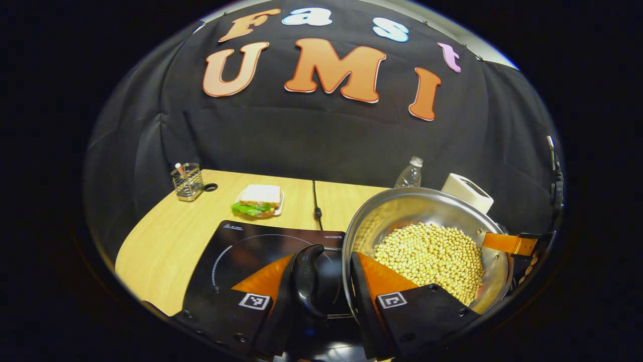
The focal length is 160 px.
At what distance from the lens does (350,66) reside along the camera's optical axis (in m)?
0.456

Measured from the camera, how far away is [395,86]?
1.599ft

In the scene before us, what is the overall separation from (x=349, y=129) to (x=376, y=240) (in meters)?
0.512

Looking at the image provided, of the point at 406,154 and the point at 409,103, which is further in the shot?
the point at 406,154

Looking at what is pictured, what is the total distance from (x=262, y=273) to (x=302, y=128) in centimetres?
58.6

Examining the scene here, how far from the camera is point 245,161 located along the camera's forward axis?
66.3 centimetres

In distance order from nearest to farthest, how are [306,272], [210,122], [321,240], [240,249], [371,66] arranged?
[306,272] < [240,249] < [321,240] < [371,66] < [210,122]

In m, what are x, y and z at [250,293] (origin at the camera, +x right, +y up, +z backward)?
(-0.040, -0.073, -0.065)

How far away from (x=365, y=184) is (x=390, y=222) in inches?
20.59

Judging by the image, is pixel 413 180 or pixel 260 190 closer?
pixel 413 180

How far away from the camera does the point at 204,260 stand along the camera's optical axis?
186 millimetres

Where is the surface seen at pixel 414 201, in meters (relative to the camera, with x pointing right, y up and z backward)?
(0.156, -0.036, -0.231)

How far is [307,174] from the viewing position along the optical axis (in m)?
0.696

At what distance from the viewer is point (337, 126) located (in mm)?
590

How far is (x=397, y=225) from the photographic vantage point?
0.232 meters

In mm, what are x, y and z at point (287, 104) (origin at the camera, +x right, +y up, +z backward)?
(-127, 336, -539)

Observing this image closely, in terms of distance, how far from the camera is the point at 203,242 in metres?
0.279

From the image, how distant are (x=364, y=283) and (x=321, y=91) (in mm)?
636

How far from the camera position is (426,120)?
55.9 centimetres

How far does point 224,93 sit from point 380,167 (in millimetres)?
791

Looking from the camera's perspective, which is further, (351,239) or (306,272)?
(351,239)

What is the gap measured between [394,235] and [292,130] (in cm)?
54.4

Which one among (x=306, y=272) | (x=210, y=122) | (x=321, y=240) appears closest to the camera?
(x=306, y=272)
